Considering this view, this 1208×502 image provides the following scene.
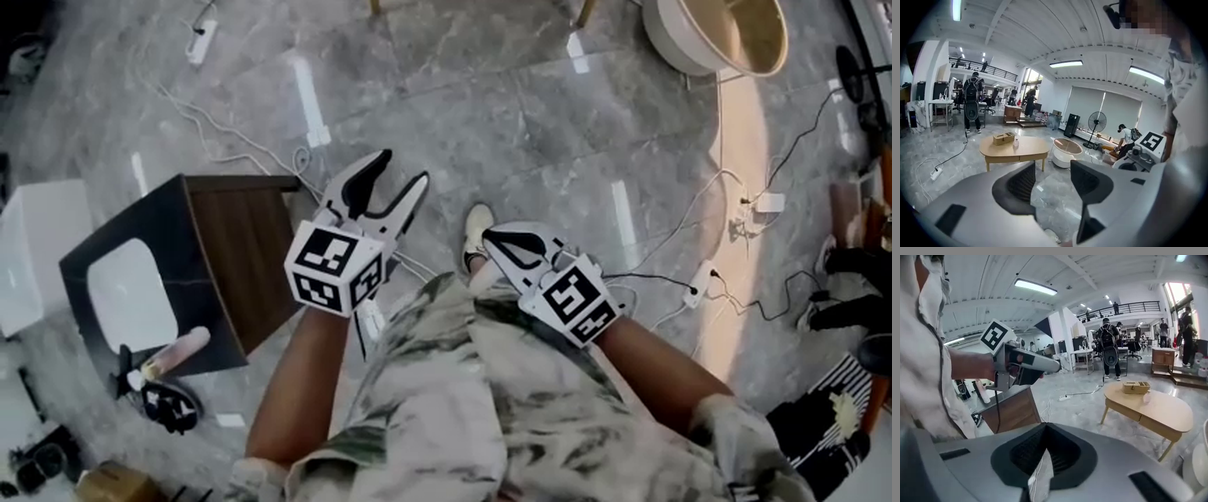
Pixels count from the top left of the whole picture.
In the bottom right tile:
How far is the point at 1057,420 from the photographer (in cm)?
132.4

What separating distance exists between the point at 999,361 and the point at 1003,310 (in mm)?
3820

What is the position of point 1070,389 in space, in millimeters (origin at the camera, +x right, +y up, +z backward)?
(410, -288, -2222)

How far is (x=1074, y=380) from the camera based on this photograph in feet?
9.07

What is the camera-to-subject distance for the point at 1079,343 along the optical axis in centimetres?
342.9

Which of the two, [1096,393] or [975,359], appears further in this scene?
[1096,393]

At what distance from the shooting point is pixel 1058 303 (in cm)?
304.8

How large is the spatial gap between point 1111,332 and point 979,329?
4.79 meters

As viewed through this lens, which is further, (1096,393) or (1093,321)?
(1093,321)

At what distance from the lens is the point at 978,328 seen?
8.846ft

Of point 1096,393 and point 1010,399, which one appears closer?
point 1010,399

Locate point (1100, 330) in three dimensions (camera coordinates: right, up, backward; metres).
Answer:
(1.243, 1.260, -2.039)

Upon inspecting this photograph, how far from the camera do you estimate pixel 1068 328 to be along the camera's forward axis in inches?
132.71

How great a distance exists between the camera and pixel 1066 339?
138.83 inches

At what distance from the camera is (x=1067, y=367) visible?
3732 millimetres

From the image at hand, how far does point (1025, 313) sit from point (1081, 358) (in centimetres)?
319.5

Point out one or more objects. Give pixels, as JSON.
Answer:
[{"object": "table", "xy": [1168, 412]}]

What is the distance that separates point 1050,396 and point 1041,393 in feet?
1.08
